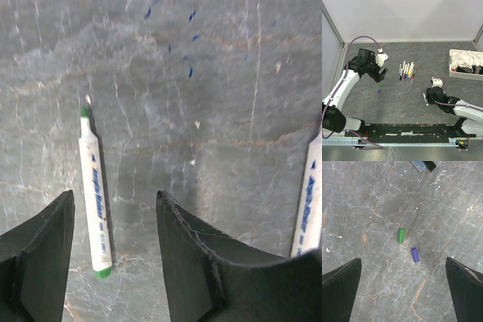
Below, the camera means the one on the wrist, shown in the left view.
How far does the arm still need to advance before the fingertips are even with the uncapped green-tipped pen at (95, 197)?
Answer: 23 mm
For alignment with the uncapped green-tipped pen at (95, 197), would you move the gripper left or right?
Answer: Left
